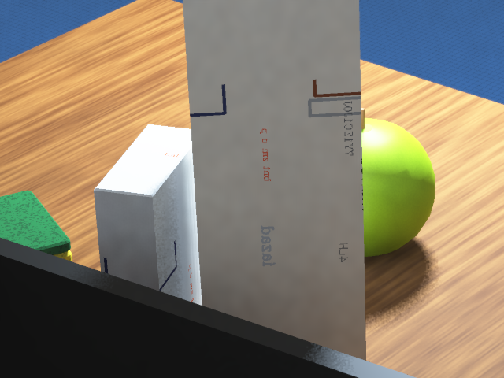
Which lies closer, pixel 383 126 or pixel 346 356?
pixel 346 356

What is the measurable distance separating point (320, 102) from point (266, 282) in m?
0.088

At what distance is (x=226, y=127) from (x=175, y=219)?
88 mm

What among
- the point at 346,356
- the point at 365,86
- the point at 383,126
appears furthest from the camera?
the point at 365,86

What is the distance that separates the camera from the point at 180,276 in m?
0.951

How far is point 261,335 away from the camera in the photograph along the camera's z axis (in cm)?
82.2

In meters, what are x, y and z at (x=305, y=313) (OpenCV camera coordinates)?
(0.024, 0.054, 0.904)

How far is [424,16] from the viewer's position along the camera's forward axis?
2967 millimetres

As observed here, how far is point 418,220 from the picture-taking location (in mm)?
1001

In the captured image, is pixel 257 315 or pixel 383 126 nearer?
pixel 257 315

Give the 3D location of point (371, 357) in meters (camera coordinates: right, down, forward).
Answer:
(0.054, 0.077, 0.942)

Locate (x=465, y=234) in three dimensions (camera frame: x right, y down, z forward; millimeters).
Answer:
(107, 23, 1038)

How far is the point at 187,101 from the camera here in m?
1.188

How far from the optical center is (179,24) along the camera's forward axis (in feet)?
4.220

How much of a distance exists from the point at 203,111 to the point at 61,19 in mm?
2186

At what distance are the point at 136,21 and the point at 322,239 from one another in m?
0.437

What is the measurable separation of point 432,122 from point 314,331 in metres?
0.271

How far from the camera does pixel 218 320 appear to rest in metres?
0.834

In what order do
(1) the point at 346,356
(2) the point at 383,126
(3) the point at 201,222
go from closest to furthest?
(1) the point at 346,356 → (3) the point at 201,222 → (2) the point at 383,126

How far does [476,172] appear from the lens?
1.096 m

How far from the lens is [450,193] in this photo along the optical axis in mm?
1077

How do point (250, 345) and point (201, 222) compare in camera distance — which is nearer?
point (250, 345)

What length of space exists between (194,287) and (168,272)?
38 millimetres
